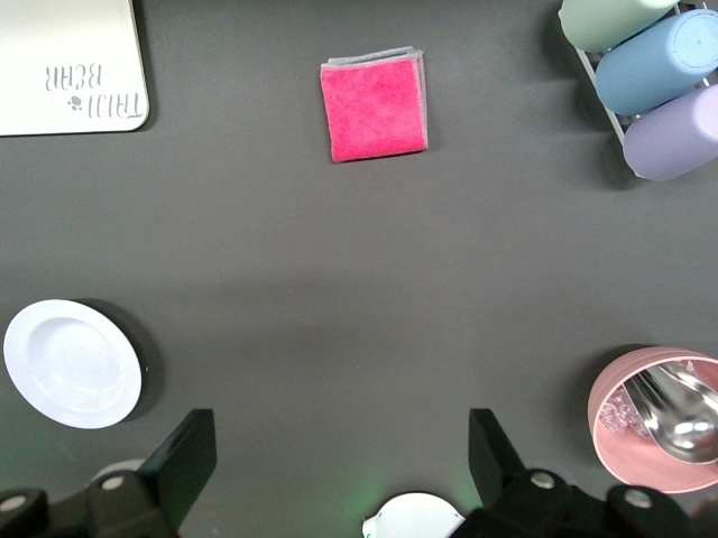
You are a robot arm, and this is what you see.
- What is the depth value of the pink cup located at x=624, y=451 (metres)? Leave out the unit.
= 0.591
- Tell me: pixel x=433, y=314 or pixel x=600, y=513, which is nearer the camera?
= pixel x=600, y=513
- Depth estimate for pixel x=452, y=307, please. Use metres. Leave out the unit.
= 0.607
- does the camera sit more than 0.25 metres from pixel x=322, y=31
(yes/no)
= Yes
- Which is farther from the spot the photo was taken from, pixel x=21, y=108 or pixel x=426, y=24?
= pixel x=21, y=108
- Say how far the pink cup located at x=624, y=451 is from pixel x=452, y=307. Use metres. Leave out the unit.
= 0.306
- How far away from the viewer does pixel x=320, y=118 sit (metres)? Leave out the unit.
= 0.553
